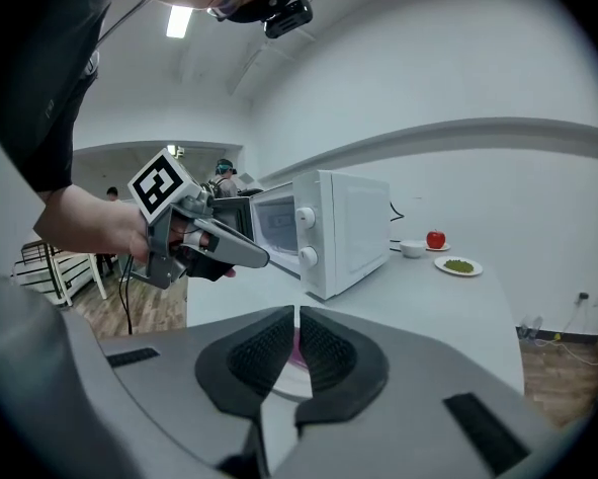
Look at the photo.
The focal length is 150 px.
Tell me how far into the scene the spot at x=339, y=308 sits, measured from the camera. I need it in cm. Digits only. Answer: 28.2
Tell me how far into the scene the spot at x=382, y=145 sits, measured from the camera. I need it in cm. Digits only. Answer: 108.8
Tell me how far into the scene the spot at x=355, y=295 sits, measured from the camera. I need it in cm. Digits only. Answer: 31.9
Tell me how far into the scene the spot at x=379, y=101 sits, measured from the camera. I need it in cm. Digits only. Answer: 88.0
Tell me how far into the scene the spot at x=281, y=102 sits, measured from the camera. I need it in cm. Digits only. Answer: 171.3
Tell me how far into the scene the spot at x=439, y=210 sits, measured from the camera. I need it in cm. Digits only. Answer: 88.7
